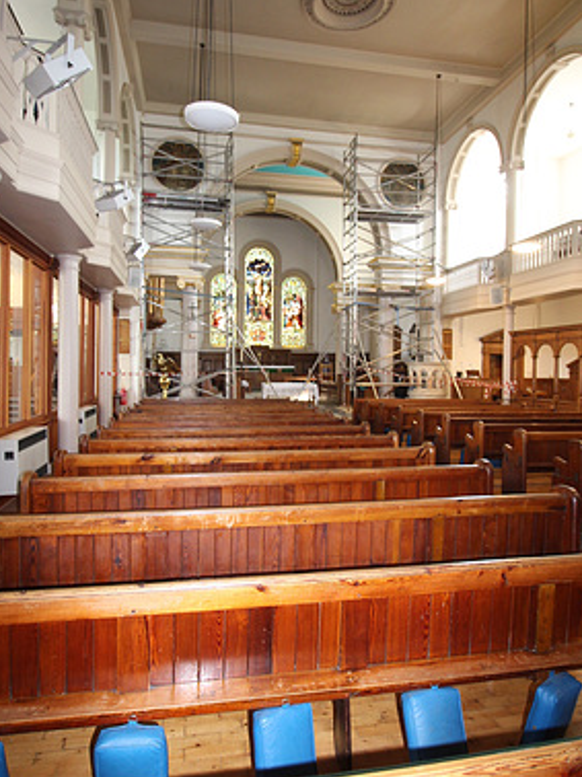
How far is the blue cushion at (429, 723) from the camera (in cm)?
128.1
